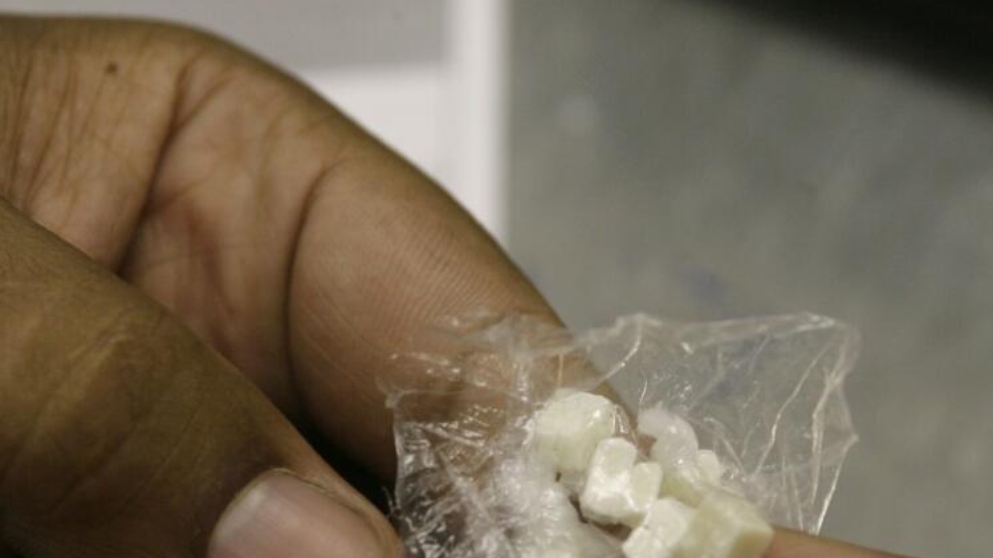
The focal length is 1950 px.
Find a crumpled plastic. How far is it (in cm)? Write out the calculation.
Position in the image: (638, 367)
Opposite edges: (405, 542), (857, 339)
Size in pixels = sqrt((857 - 405)^2 + (542 - 339)^2) = 495 px
True size ≈ 4.1 cm
Distance from the camera = focal length * true size / size in pixels = 1950 * 4.1 / 495 = 16.2 cm
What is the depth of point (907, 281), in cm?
24.5
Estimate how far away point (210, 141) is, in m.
0.191
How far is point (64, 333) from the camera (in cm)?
14.1
